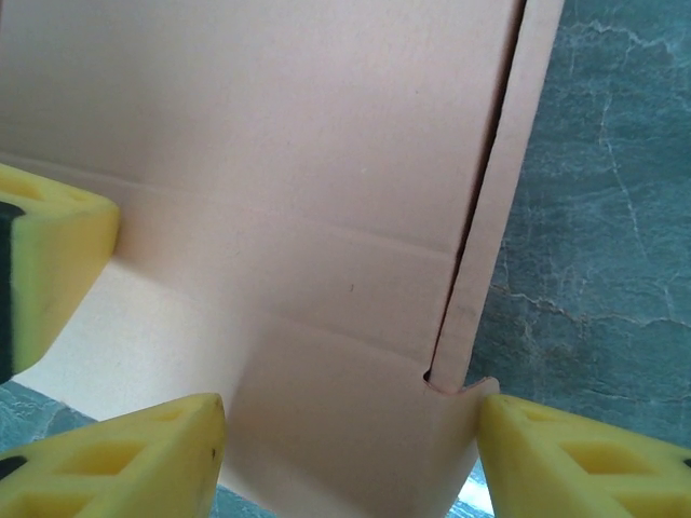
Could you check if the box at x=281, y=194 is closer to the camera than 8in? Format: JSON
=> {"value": true}
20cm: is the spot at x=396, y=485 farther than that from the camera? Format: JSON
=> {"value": false}
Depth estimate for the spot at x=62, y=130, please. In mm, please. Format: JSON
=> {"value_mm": 113}
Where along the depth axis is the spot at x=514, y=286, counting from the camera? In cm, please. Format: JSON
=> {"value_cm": 11.4}
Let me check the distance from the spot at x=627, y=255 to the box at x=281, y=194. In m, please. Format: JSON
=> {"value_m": 0.086}
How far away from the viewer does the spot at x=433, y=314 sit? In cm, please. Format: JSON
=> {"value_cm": 8.0}
